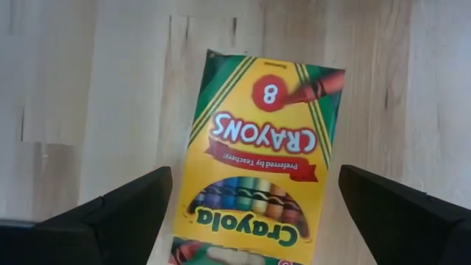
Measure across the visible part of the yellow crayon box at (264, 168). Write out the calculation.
Actual size ≈ 7.0 cm
Endpoints: (187, 154), (325, 179)
Size in pixels = √((325 − 187)² + (179 − 154)²) = 140 px
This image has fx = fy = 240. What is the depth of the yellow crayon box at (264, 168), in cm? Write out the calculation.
Depth = focal length × actual size ÷ size in pixels = 240 × 7.0 ÷ 140 = 12.0 cm
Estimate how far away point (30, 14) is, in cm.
14.2
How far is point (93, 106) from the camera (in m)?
0.137
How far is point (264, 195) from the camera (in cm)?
11.7
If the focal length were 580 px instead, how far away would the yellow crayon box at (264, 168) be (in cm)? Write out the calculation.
Depth = focal length × actual size ÷ size in pixels = 580 × 7.0 ÷ 140 = 29.0 cm
